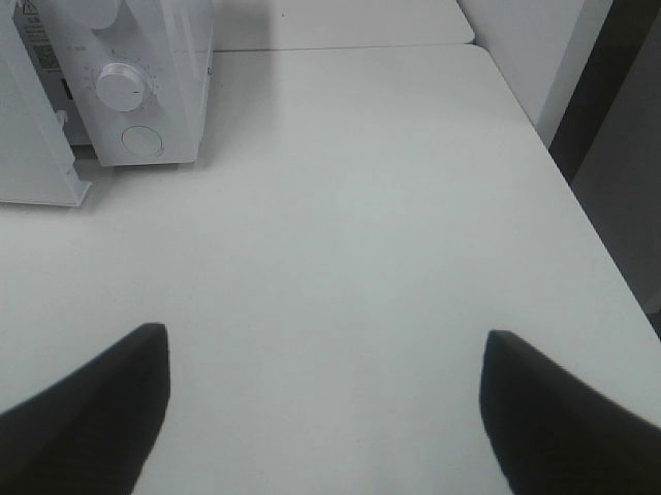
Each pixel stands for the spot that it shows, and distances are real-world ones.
Operator: dist the spot at column 640, row 266 to the spot at column 153, row 430?
Robot: Around 119.6 centimetres
Operator: Tell me how far into the scene the spot at column 153, row 430 sits, measured from the camera.
Robot: Around 11.1 centimetres
Operator: The spot at column 530, row 339 — depth?
Robot: Around 39.3 centimetres
